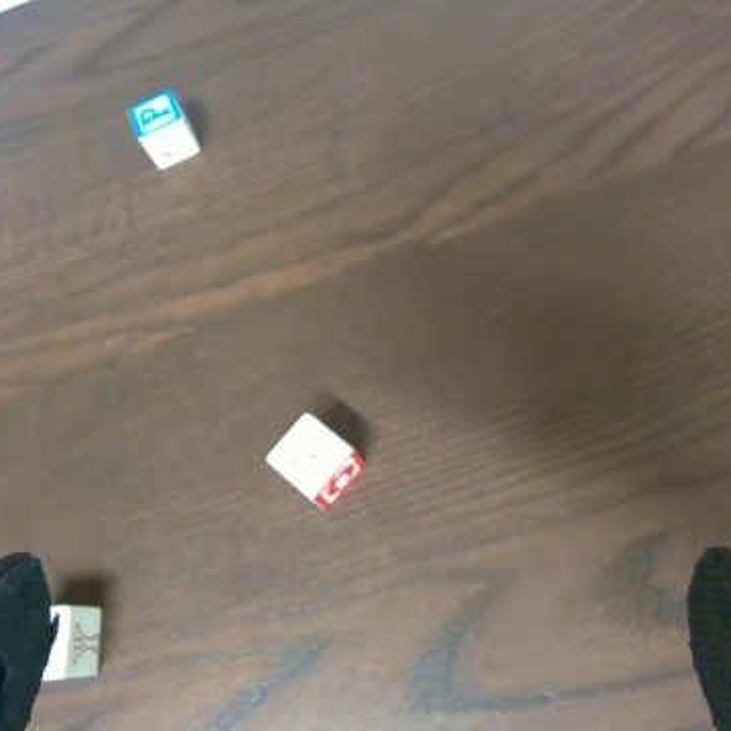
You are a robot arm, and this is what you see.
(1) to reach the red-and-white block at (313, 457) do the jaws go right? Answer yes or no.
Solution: no
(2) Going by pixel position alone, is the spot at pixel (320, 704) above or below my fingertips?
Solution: below
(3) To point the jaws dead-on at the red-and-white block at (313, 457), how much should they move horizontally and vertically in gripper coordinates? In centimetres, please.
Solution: left: 2 and down: 9
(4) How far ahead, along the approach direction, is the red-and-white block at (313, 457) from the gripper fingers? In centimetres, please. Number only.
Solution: 18
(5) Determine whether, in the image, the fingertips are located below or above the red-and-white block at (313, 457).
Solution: below
